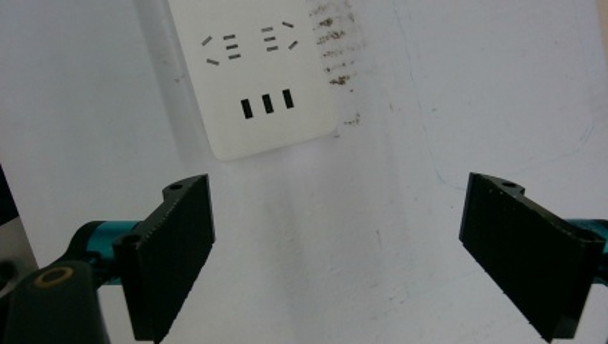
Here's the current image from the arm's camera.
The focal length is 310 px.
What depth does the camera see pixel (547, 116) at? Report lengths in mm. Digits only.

280

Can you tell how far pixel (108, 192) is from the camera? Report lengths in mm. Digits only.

211

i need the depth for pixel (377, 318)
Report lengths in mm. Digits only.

250

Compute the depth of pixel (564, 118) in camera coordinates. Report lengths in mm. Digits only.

283

